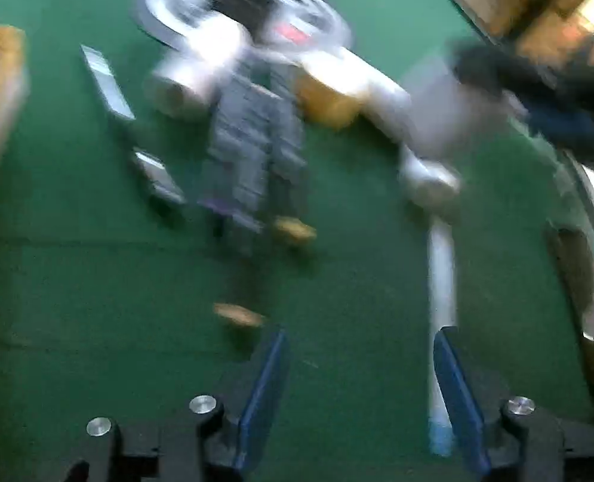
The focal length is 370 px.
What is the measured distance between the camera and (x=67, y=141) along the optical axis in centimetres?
17.3

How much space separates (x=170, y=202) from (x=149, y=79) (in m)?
0.101

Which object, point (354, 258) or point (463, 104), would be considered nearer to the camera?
point (463, 104)

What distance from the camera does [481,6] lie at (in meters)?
1.253

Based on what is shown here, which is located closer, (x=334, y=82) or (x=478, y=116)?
(x=478, y=116)

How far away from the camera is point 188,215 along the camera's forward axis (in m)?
0.178

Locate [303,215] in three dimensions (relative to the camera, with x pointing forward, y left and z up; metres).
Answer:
(0.201, -0.003, 0.014)

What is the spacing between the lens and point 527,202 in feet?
0.961

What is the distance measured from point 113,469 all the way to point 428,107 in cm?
16.4

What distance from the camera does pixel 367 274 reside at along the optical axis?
196mm

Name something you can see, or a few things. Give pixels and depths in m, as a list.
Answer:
- white pen (441, 298): 0.204 m
- green table (68, 280): 0.142 m
- silver pen (125, 125): 0.190 m

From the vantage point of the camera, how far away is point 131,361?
136 millimetres

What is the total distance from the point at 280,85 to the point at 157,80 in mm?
84

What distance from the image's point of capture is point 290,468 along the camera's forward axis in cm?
13.4

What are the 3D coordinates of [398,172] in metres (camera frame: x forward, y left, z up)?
(0.246, -0.070, 0.048)

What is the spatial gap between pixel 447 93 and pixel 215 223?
0.406 feet

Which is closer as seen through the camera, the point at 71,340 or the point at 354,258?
the point at 71,340

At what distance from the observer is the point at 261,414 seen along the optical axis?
0.086 meters
